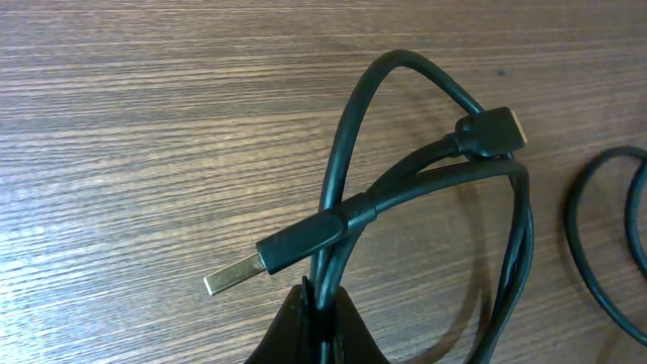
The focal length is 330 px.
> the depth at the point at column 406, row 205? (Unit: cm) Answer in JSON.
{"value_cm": 16.8}
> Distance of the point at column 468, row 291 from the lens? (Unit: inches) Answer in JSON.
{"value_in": 6.6}
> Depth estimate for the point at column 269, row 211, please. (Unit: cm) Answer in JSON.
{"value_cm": 15.2}
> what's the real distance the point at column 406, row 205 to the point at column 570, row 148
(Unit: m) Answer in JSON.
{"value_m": 0.122}
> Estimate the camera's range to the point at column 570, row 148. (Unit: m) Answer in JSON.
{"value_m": 0.203}
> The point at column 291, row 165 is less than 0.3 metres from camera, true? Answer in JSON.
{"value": true}
